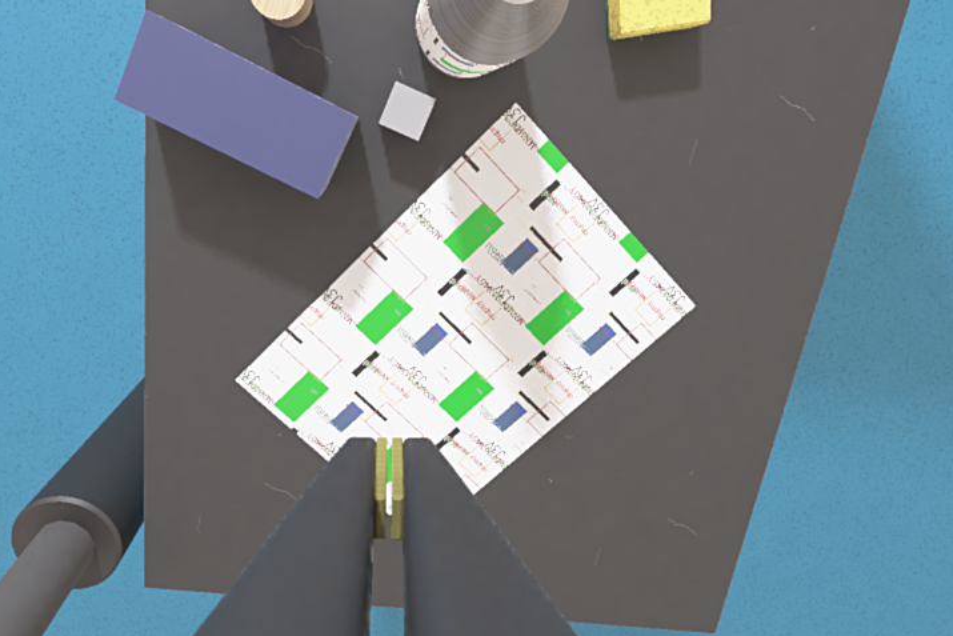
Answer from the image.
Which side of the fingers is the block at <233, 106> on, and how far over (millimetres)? left 96
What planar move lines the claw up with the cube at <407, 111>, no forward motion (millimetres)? right 10 / up 62
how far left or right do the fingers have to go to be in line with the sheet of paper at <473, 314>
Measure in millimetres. right 63
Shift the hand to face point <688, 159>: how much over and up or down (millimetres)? right 215 / up 28
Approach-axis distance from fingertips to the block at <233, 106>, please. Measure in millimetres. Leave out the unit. 307
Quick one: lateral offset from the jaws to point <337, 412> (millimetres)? left 44
